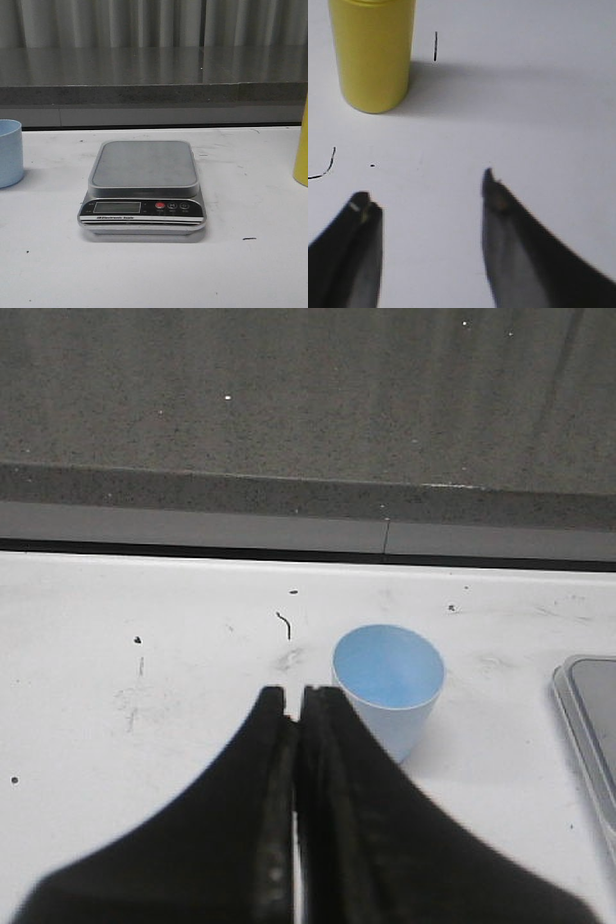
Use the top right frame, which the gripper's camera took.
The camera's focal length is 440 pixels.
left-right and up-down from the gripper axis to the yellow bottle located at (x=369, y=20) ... Left by 39 mm, then up by 17 mm.
